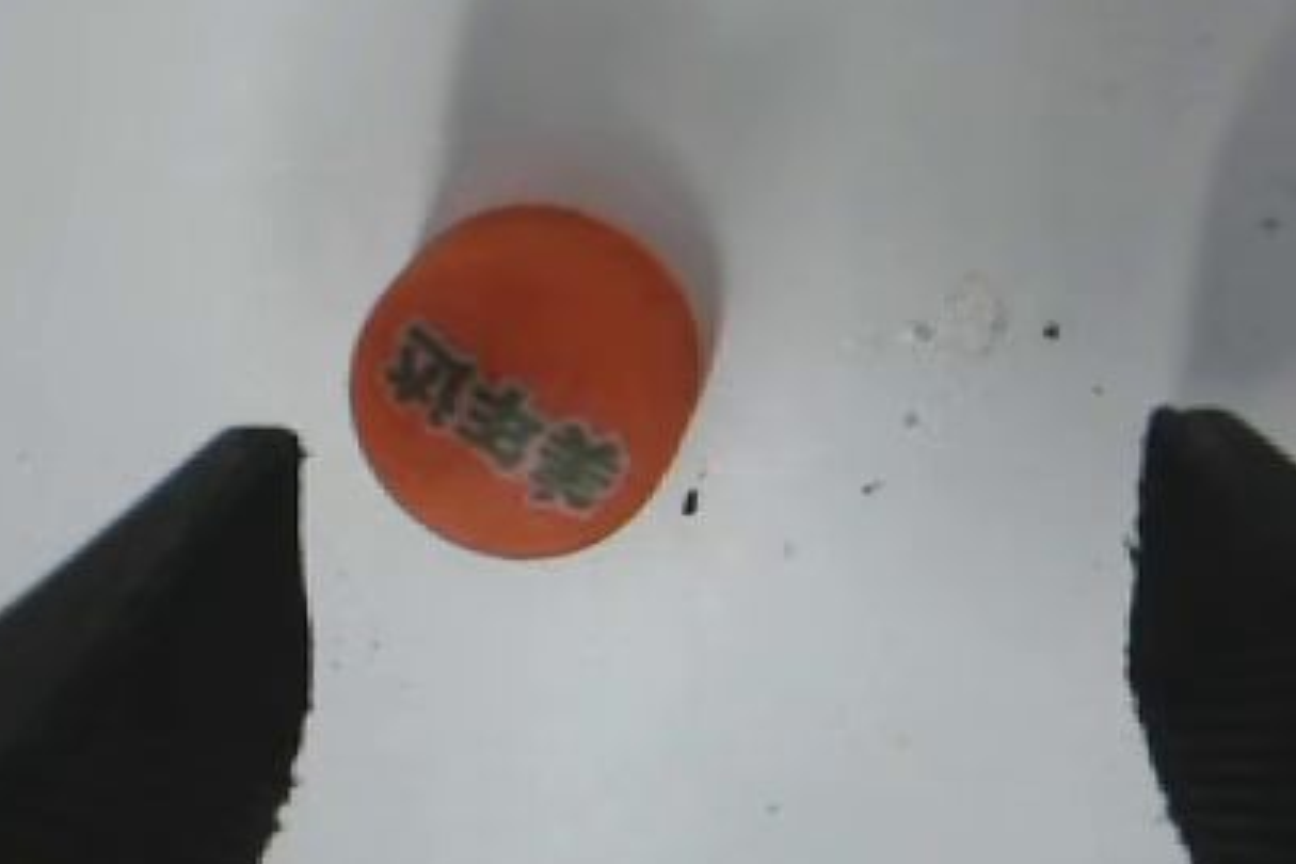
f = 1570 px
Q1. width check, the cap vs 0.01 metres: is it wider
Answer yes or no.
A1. Yes

